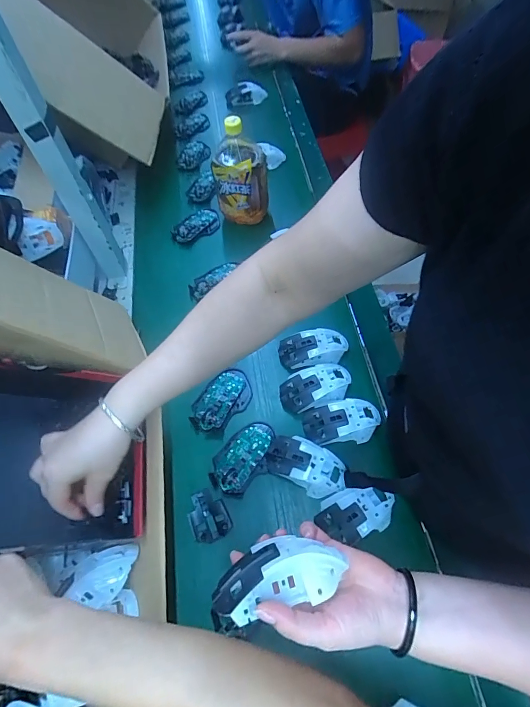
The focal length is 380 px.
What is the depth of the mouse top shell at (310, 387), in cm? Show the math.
Edge pixels: (280, 401), (350, 375)
Real span ≈ 11.8 cm
Span in the image = √((350 − 280)² + (401 − 375)²) = 75 px
Distance from the camera = focal length × real span ÷ span in the image = 380 × 11.8 ÷ 75 = 59.8 cm
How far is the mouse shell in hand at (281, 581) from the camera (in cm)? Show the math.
Edge pixels: (211, 602), (348, 562)
Real span ≈ 11.8 cm
Span in the image = √((348 − 211)² + (602 − 562)²) = 143 px
Distance from the camera = focal length × real span ÷ span in the image = 380 × 11.8 ÷ 143 = 31.4 cm
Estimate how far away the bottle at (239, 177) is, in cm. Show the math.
Edge pixels: (235, 115), (242, 225)
Real span ≈ 21.8 cm
Span in the image = √((242 − 235)² + (225 − 115)²) = 110 px
Distance from the camera = focal length × real span ÷ span in the image = 380 × 21.8 ÷ 110 = 75.3 cm
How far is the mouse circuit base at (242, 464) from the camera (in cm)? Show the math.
Edge pixels: (268, 425), (217, 488)
Real span ≈ 11.9 cm
Span in the image = √((268 − 217)² + (488 − 425)²) = 81 px
Distance from the camera = focal length × real span ÷ span in the image = 380 × 11.9 ÷ 81 = 55.8 cm
